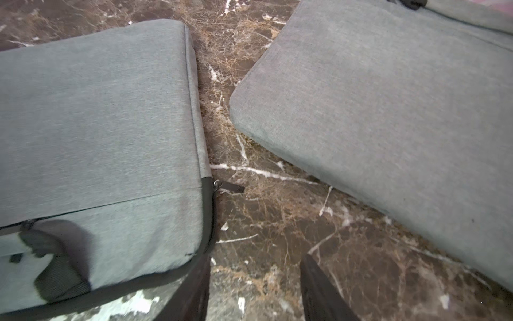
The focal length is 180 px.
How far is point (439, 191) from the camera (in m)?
0.161
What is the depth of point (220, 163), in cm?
21.7
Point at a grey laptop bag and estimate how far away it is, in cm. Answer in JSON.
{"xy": [107, 209], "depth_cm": 17.1}
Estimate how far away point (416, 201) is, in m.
0.160
